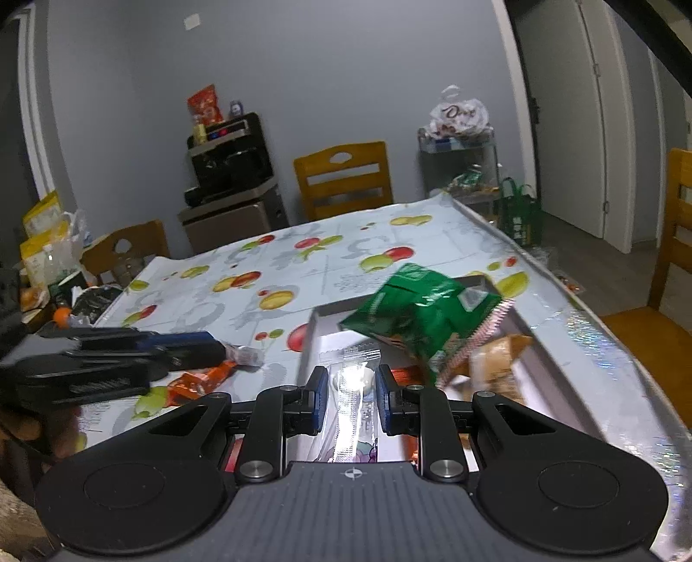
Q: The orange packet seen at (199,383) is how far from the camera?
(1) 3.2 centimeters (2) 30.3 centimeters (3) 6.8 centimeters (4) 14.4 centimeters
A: (2) 30.3 centimeters
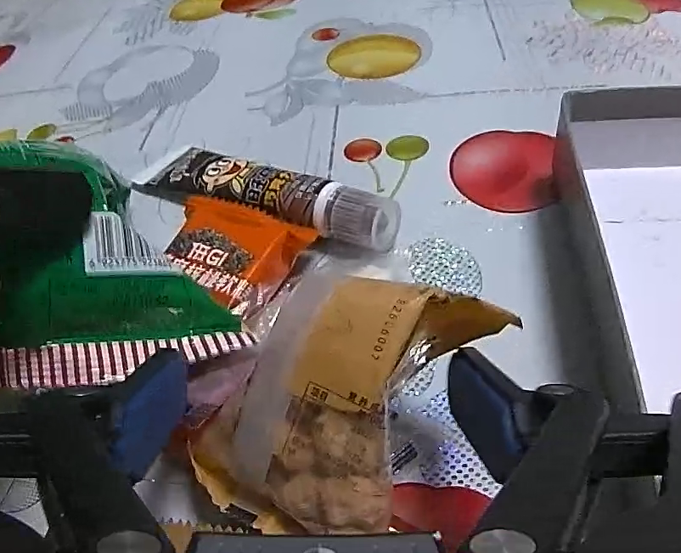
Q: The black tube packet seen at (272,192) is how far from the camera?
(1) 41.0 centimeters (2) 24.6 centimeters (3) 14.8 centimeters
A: (2) 24.6 centimeters
